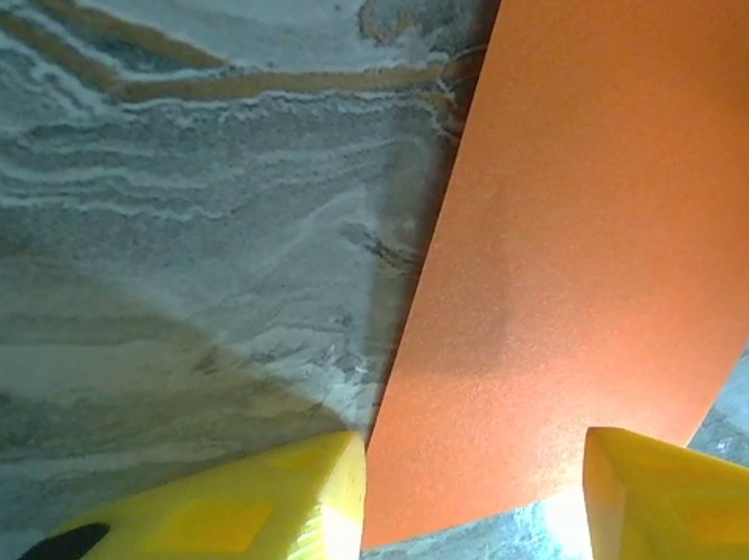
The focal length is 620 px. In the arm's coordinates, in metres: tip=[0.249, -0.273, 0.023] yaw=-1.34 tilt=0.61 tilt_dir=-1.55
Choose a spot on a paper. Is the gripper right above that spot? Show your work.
Paper: pixel (641, 170)
Spot straight below the gripper: (436, 420)
Offset right in the picture: about 0.036 m
Offset up in the picture: about 0.037 m
Picture right, in the arm's axes = (cos(yaw), sin(yaw)) = (cos(-1.34), sin(-1.34)) = (0.229, -0.973)
Picture up, in the arm's axes = (-sin(yaw), cos(yaw)) = (0.973, 0.229)
Move = offset right * picture right + offset up * picture up = 0.036 * (0.229, -0.973) + 0.037 * (0.973, 0.229) = (0.044, -0.027) m
Target = tip + move = (0.249, -0.273) + (0.044, -0.027) = (0.293, -0.300) m
Distance to move = sqrt(0.044^2 + (-0.027)^2) = 0.052 m
Lined up (within 0.02 m)? 0.052 >= 0.02, so no
